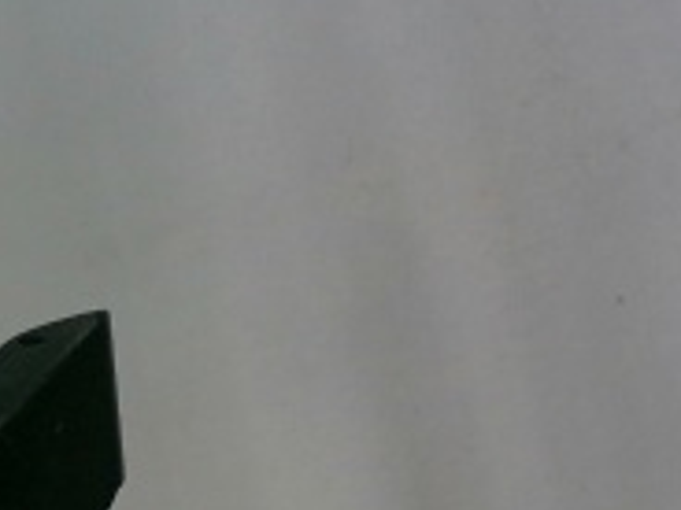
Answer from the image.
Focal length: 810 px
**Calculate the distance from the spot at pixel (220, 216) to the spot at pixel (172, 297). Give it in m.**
approx. 0.026 m

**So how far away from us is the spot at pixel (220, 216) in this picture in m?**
approx. 0.218 m

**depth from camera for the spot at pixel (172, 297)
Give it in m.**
approx. 0.217 m

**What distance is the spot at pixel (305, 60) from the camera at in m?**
approx. 0.218 m

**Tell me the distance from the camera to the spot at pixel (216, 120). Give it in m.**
approx. 0.218 m

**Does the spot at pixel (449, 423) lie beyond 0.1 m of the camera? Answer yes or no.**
yes

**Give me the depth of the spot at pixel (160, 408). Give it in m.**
approx. 0.216 m

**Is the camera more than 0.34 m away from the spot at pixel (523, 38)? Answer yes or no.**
no

